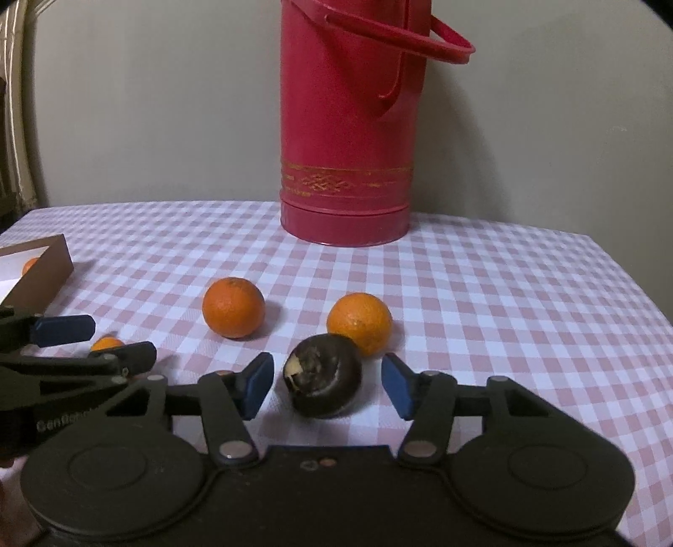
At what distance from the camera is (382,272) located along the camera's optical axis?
27.4 cm

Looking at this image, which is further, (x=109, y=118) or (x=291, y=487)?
(x=109, y=118)

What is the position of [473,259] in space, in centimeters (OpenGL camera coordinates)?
(14.9, 2.5, -29.9)

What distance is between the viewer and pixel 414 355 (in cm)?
19.1

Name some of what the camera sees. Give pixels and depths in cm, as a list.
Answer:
- dark fruit [324,387]: 13.9 cm
- red flask [345,126]: 25.4 cm
- checked cloth [484,295]: 24.7 cm

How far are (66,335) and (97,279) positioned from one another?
13.4 centimetres

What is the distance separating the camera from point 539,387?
0.161 meters

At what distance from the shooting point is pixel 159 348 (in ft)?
0.620

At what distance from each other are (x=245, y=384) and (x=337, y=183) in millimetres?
230

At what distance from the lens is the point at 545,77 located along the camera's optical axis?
0.288 metres

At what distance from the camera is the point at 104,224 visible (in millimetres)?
377

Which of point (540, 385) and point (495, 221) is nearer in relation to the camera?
point (540, 385)

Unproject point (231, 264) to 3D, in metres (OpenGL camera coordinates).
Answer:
(-0.091, 0.019, -0.284)

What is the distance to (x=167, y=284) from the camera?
9.96 inches

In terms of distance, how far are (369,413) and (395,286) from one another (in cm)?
12.4

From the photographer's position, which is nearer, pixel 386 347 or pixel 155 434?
pixel 155 434

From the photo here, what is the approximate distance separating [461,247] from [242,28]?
423 millimetres

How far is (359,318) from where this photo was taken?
17.1 cm
